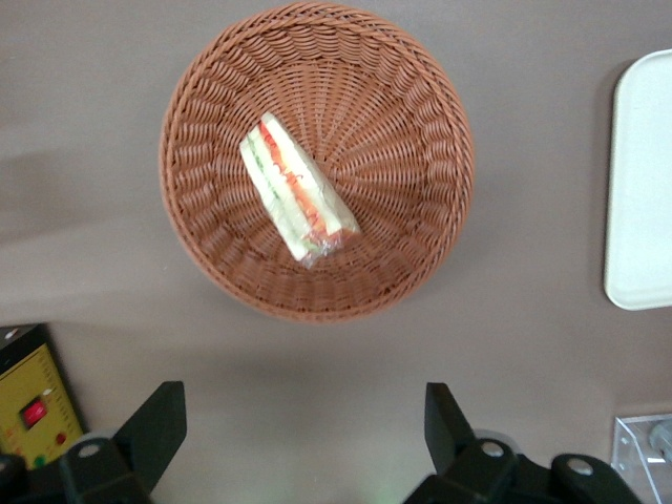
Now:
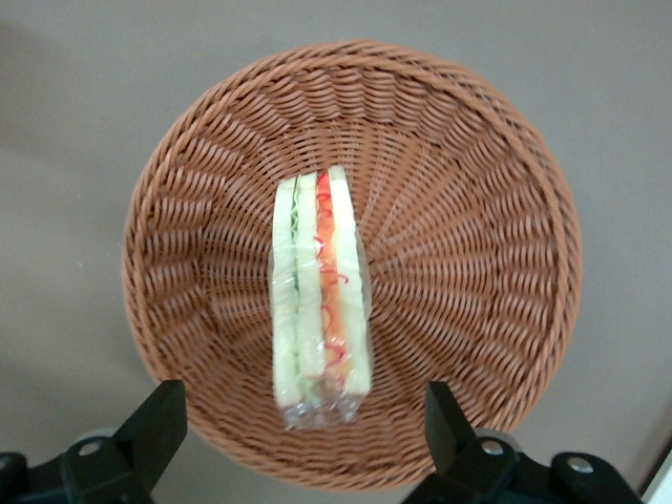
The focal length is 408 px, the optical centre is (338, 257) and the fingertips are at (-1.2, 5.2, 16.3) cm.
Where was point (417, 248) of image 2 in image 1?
[360, 142]
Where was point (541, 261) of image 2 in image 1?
[445, 133]
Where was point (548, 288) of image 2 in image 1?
[452, 151]
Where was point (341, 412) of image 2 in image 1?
[332, 247]
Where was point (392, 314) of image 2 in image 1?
[359, 199]
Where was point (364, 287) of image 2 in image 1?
[314, 174]
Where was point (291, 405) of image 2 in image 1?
[303, 258]
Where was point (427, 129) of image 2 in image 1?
[347, 55]
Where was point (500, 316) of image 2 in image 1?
[432, 180]
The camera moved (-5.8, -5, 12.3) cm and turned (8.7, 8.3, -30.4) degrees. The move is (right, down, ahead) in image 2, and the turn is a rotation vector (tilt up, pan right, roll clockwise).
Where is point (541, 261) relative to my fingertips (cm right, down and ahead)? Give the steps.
Match in image 1: (445, 133)
Lens distortion: small
With the camera's turn undone = (445, 133) rotated by (-8.7, -8.3, 30.4) degrees = (414, 250)
Shift in x = 414 − 541 = -127 px
Pixels from centre = 414 − 338 = 76 px
Depth = (focal length × move right − pixels from centre × move ahead) ÷ shift = (408 × (-5.8) − 76 × 12.3) ÷ (-127) = (-2366.4 − 934.8) ÷ (-127) = -3301.2 ÷ (-127) = 26.0 cm
Right of the camera = (x − centre x) × depth ÷ focal length = (541 − 338) × 26.0 ÷ 408 = 12.9 cm
Down from the camera = (y − centre y) × depth ÷ focal length = (261 − 257) × 26.0 ÷ 408 = 0.3 cm
From the fingertips = (right, down, depth) − fingertips = (12.9, 0.3, 26.0) − (-1.2, 5.2, 16.3) = (14.1, -4.9, 9.7) cm
Between the fingers? no
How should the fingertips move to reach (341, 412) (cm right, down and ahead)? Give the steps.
Match in image 1: (332, 247)
Lens distortion: small
With the camera's turn undone = (332, 247) rotated by (-8.7, -8.3, 30.4) degrees = (265, 289)
Shift in y = 289 − 412 = -123 px
Pixels from centre = 289 − 257 = 32 px
Depth = (focal length × move down − pixels from centre × move ahead) ÷ shift = (408 × (-5) − 32 × 12.3) ÷ (-123) = (-2040 − 393.6) ÷ (-123) = -2433.6 ÷ (-123) = 19.8 cm
Right of the camera = (x − centre x) × depth ÷ focal length = (341 − 338) × 19.8 ÷ 408 = 0.1 cm
Down from the camera = (y − centre y) × depth ÷ focal length = (412 − 257) × 19.8 ÷ 408 = 7.5 cm
From the fingertips = (right, down, depth) − fingertips = (0.1, 7.5, 19.8) − (-1.2, 5.2, 16.3) = (1.3, 2.3, 3.5) cm
Between the fingers? no
